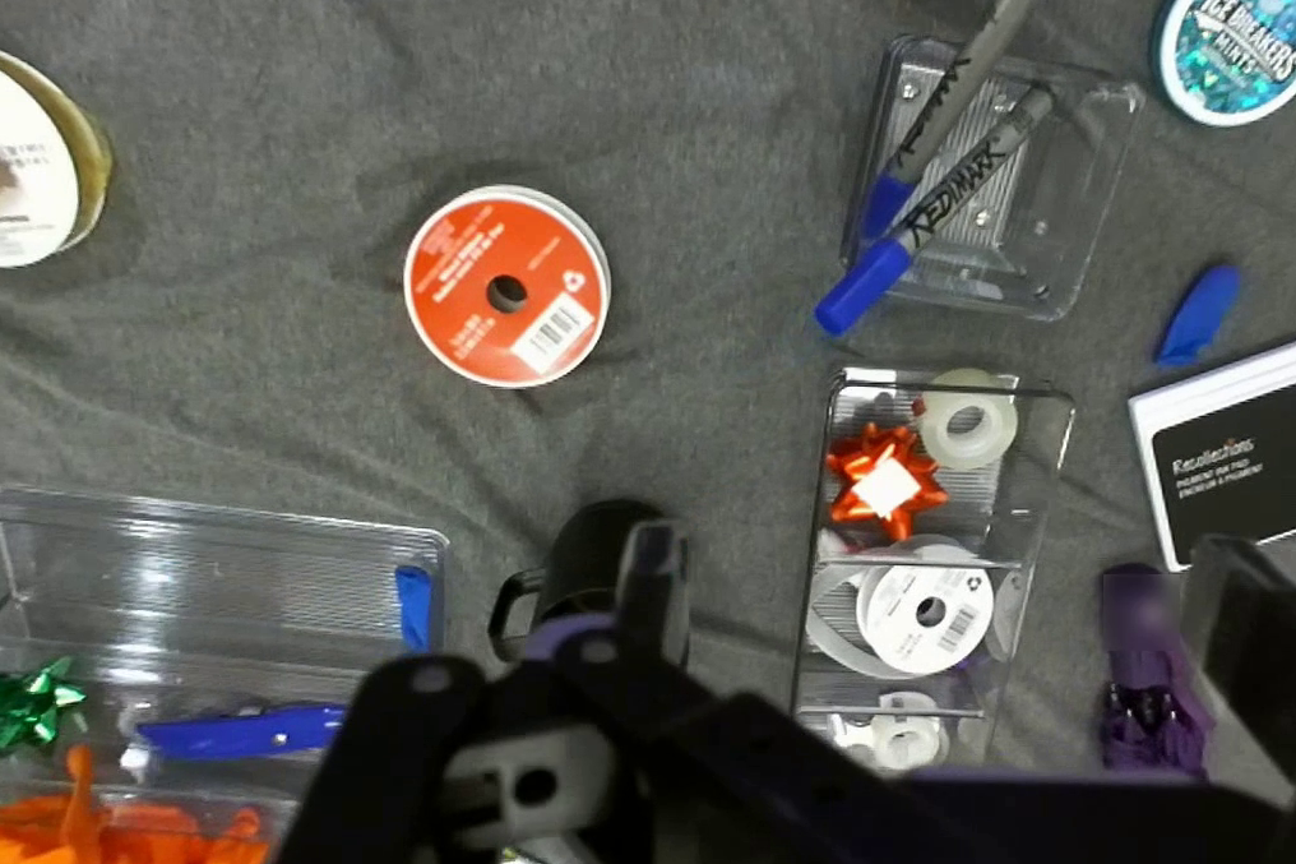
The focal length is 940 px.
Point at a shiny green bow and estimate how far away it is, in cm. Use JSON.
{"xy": [18, 710], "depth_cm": 52.9}
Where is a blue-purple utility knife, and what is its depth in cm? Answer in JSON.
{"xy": [240, 730], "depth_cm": 55.2}
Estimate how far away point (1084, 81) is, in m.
0.458
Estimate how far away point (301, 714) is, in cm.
55.7
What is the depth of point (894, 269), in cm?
39.5
